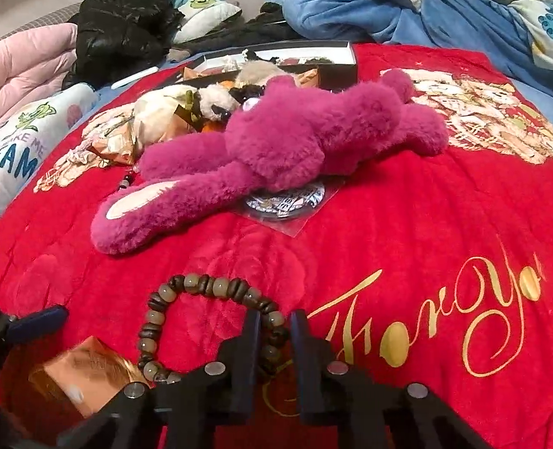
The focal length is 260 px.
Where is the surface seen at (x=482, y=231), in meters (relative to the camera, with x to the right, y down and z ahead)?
(0.125, 0.001, 0.125)

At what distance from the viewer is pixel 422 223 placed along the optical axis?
141 millimetres

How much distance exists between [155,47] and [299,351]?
101.4 centimetres

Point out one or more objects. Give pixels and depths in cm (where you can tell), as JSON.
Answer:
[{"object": "red blanket", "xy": [425, 225], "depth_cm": 14.0}, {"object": "bead bracelet", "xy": [207, 323]}]

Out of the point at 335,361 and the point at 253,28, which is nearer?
the point at 335,361

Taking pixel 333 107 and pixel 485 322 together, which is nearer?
pixel 485 322

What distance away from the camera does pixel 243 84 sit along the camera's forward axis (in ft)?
0.812

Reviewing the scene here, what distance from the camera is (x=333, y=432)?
0.264ft

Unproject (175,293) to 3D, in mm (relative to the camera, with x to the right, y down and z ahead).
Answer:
(-54, 35, 129)

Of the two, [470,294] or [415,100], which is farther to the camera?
[415,100]

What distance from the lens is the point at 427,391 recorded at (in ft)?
0.192

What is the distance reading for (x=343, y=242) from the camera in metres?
0.142

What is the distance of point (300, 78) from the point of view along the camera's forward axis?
0.261 meters

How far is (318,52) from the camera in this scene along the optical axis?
1.425ft

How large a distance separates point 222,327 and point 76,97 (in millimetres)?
757

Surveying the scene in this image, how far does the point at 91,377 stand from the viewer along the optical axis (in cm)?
8.5

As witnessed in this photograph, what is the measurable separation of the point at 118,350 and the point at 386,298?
14.5cm

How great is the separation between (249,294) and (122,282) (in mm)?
90
